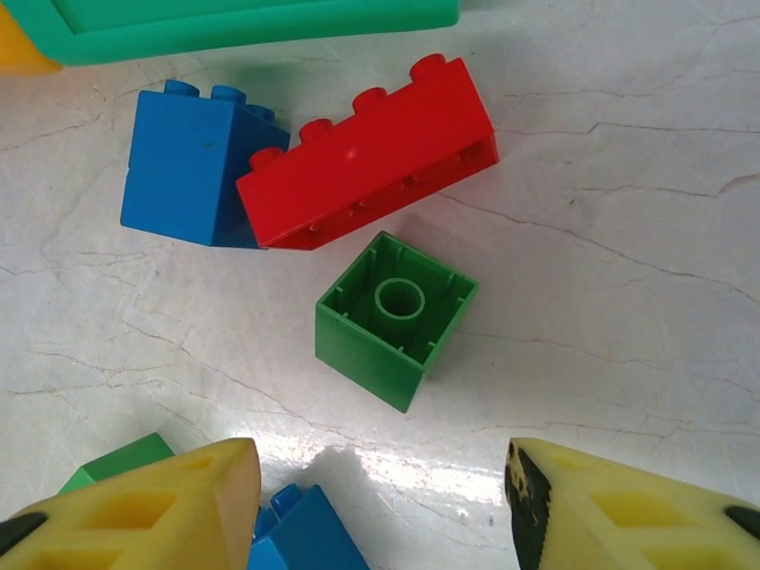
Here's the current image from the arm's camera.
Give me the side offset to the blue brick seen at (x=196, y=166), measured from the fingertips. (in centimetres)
4.9 centimetres to the left.

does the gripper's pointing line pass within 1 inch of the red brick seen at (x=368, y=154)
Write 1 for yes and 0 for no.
0

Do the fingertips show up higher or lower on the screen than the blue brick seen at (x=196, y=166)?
Lower.

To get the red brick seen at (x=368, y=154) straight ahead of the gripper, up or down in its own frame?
Up.

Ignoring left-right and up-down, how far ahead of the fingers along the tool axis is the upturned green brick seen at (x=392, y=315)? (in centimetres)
Approximately 3.5 centimetres.

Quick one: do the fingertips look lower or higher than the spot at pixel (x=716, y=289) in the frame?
Lower.

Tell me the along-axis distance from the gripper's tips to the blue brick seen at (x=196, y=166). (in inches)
Approximately 2.2 inches.

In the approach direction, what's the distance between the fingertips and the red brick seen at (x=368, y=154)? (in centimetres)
Approximately 4.4 centimetres.

